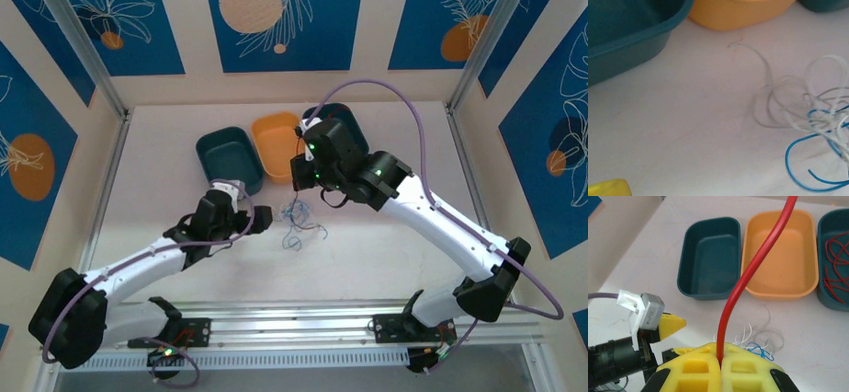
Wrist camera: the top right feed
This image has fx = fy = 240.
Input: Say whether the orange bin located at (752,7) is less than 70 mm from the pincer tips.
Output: no
